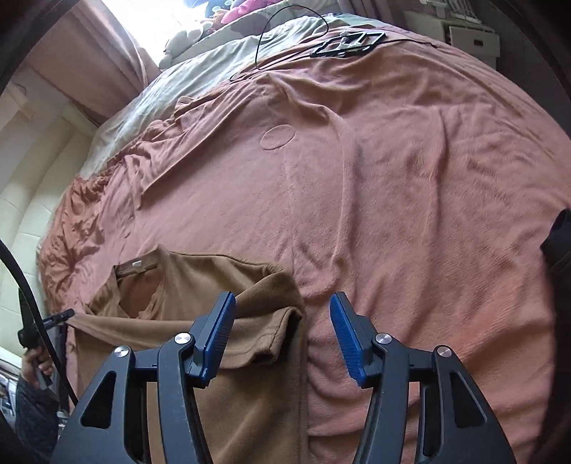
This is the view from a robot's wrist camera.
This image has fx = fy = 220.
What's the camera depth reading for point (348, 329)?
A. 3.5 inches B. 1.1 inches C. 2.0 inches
A.
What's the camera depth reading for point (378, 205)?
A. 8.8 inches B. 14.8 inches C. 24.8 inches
A.
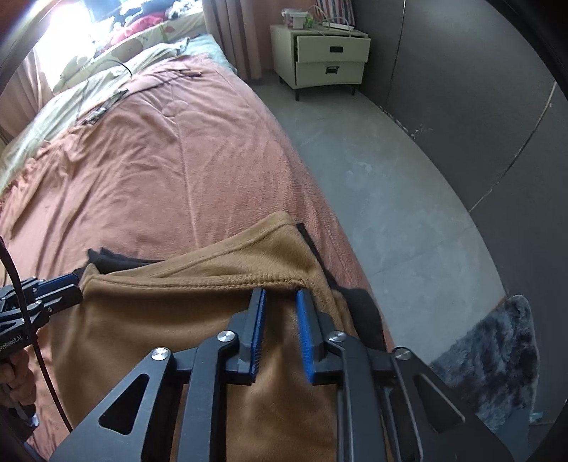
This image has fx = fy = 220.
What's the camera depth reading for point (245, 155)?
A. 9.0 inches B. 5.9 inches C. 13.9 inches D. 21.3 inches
A.
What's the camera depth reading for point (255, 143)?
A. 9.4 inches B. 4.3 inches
A.
